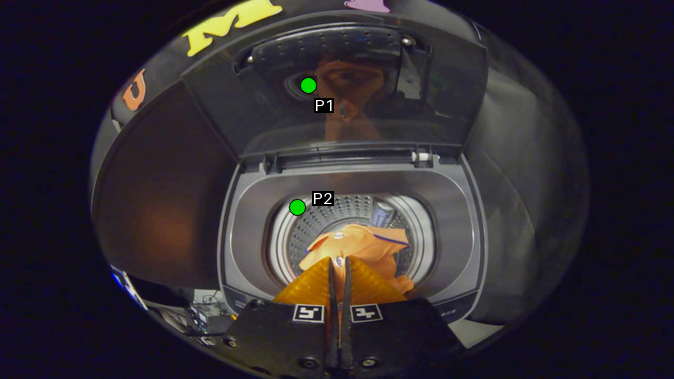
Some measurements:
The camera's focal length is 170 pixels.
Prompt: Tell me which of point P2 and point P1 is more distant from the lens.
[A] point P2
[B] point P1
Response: A

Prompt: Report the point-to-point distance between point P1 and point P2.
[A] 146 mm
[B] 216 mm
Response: B

